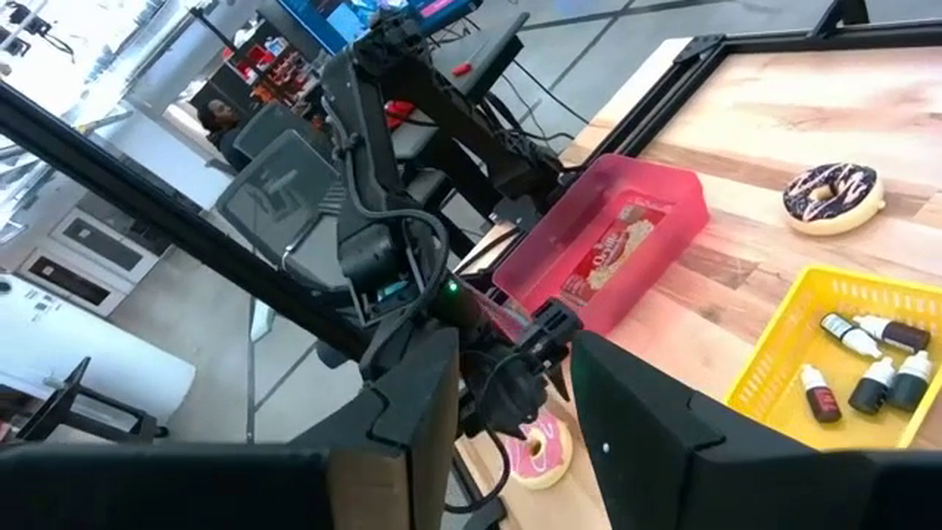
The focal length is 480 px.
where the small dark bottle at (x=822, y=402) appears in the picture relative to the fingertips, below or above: Below.
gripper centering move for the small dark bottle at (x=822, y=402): 27.3 cm right, 18.1 cm down.
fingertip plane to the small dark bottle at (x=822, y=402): 22.6 cm.
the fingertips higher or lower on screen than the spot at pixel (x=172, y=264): Lower.
